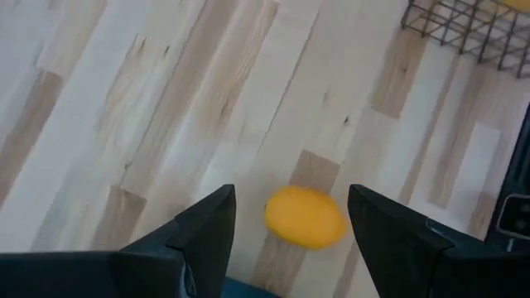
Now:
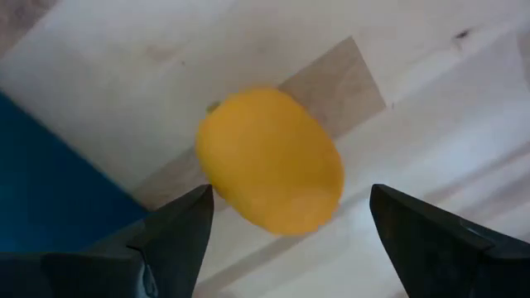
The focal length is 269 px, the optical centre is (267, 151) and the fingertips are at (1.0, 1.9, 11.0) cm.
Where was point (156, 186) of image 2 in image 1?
[261, 272]
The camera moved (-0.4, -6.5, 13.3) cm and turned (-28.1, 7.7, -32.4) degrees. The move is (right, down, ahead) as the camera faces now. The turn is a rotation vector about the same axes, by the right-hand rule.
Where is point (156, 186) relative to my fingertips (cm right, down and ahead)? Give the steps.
Match in image 1: (261, 272)
Lens distortion: small
Corrected for the turn = (261, 272) rotated by (28.1, -7.7, 32.4) degrees = (202, 110)
Parallax in y = 110 - 186 = -76 px
Pixels from centre = 110 - 151 = -41 px
Depth = (focal length · move down - pixels from centre · move ahead) / parallax = (269 · (-6.5) - (-41) · 13.3) / (-76) = (-1748.5 - (-545.3)) / (-76) = -1203.2 / (-76) = 15.8 cm
Right of the camera = (x - centre x) · depth / focal length = (156 - 267) · 15.8 / 269 = -6.5 cm
Down from the camera = (y - centre y) · depth / focal length = (186 - 151) · 15.8 / 269 = 2.1 cm
Offset = (right, down, depth) - fingertips = (-6.5, 2.1, 15.8) - (1.0, 1.9, 11.0) = (-7.5, 0.2, 4.8) cm
If I closed now, would that point be between the fingertips? no
